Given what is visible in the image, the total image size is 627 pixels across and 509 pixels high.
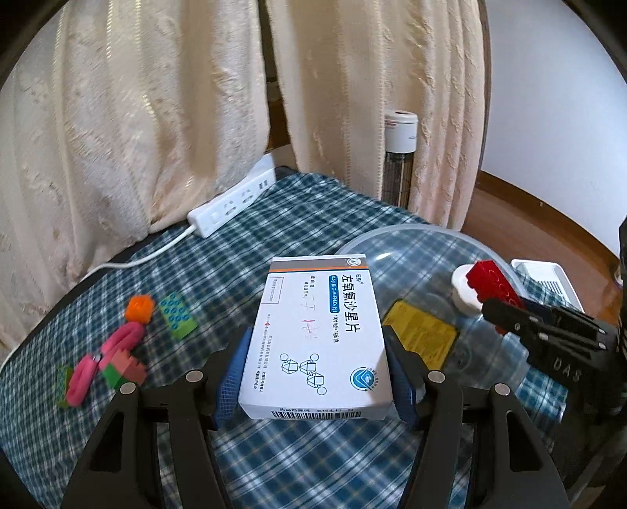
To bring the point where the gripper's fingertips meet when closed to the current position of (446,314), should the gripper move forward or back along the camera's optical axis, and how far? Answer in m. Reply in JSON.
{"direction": "forward", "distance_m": 0.089}

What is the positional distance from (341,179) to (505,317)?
0.496m

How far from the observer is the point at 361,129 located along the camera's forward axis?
17.66 inches

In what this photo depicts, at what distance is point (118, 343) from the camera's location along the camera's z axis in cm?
20.0

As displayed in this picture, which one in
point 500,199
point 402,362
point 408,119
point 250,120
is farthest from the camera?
point 500,199

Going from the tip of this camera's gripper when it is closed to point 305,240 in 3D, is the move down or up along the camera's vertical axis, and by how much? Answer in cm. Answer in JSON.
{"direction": "up", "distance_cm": 6.9}

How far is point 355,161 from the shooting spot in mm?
508

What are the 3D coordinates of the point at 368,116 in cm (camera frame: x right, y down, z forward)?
(11.1, -30.9, 42.2)

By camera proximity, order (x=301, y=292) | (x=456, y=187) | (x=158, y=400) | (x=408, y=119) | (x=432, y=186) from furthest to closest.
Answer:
1. (x=456, y=187)
2. (x=432, y=186)
3. (x=408, y=119)
4. (x=301, y=292)
5. (x=158, y=400)

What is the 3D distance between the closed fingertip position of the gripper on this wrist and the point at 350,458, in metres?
0.114

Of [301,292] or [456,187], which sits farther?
[456,187]

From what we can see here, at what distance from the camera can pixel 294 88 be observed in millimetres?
419

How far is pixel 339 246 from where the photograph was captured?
1.012ft

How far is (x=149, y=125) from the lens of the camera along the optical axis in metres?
0.267

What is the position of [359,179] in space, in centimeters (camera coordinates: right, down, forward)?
(10.7, -20.4, 53.9)

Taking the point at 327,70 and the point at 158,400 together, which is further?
the point at 327,70

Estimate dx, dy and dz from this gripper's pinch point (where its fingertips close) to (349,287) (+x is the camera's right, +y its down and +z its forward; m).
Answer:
(0.020, -0.023, 0.002)

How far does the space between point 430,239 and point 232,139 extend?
12.10 inches

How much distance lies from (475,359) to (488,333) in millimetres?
35

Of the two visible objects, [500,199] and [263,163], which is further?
[500,199]

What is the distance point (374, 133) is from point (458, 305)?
39.7 centimetres

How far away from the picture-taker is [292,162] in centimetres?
52.7

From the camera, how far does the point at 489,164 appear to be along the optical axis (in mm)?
1758

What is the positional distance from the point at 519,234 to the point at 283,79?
6.539ft

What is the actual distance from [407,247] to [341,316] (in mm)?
212

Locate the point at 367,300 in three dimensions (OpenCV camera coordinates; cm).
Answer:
(2.8, 1.8, 12.4)

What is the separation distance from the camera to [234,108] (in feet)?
0.897
